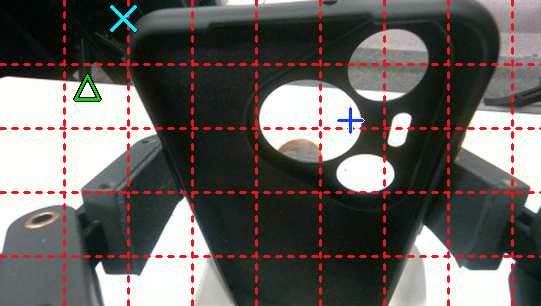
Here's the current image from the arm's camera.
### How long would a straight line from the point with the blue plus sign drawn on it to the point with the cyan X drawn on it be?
Estimated: 1271 mm.

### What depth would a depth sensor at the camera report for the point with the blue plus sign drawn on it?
About 307 mm.

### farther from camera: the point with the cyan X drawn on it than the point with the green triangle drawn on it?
Yes

